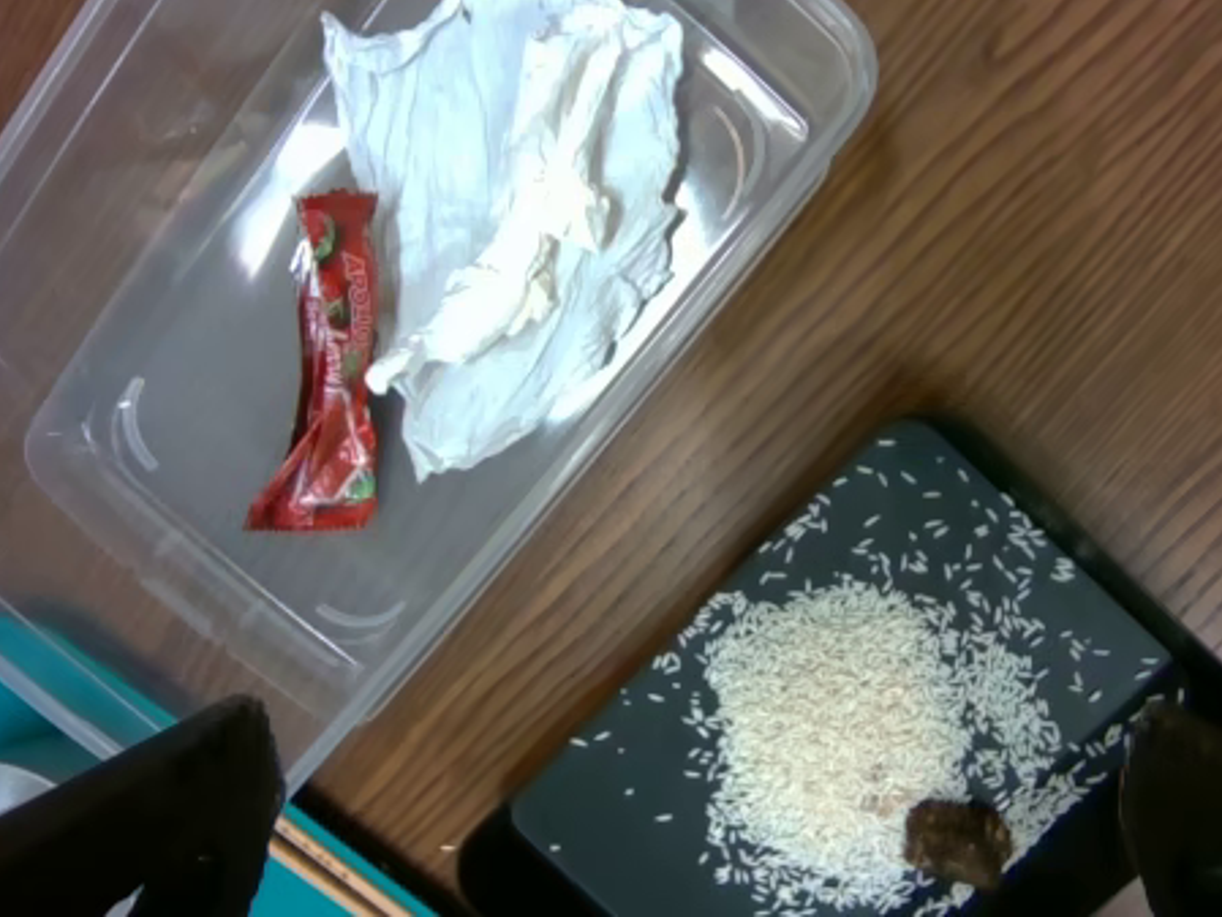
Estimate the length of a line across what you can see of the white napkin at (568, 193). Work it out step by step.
True size ≈ 11.2 cm
Opposite edges: (379, 219), (671, 180)
Size in pixels = √((671 - 379)² + (219 - 180)²) = 295 px
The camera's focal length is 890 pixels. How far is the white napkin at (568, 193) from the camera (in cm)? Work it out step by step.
Depth = focal length · true size / size in pixels = 890 · 11.2 / 295 = 33.8 cm
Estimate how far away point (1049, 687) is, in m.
0.350
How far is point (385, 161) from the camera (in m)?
0.330
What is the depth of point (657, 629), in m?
0.366
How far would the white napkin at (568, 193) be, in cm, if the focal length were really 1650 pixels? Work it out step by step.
Depth = focal length · true size / size in pixels = 1650 · 11.2 / 295 = 62.6 cm
